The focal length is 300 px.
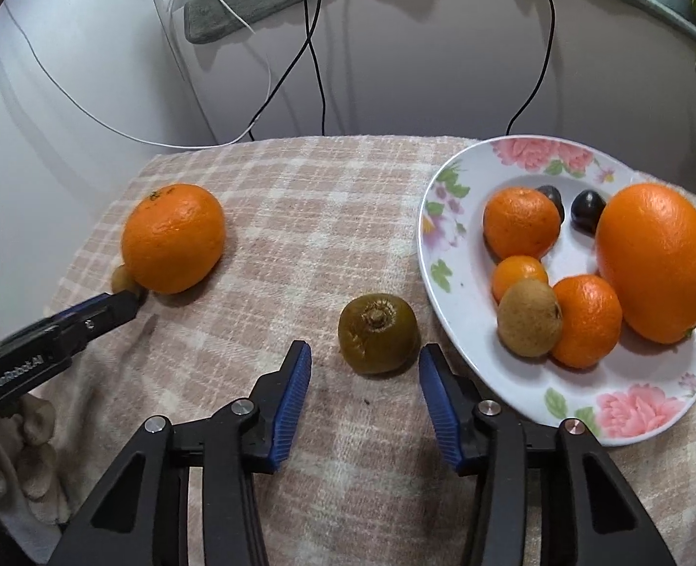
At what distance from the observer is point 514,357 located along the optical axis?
3.70 inches

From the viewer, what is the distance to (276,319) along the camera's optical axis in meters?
0.15

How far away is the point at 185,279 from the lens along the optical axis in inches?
6.17

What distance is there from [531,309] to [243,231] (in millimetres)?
175

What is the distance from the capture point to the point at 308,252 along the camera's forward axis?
17.2cm

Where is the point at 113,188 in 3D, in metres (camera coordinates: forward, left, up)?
(0.287, 0.307, 0.118)

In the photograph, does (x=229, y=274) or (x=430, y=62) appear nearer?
(x=229, y=274)

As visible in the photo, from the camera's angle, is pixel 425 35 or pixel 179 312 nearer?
pixel 179 312

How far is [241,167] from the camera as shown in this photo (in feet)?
0.80

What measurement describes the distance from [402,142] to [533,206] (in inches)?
5.58

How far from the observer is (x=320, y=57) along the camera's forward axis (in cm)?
30.6

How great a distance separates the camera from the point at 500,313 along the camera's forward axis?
0.10m

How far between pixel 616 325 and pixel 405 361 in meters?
0.09

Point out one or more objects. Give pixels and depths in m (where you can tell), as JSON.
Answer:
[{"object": "flowered white plate", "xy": [618, 404]}, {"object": "wrinkled olive-green round fruit", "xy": [378, 333], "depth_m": 0.108}, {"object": "worktop", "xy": [311, 199], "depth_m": 0.197}]

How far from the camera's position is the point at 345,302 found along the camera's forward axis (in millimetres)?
149

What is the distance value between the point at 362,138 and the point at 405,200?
9.1 cm

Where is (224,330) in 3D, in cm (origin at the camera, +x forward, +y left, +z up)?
(15.3, 6.8, -2.6)
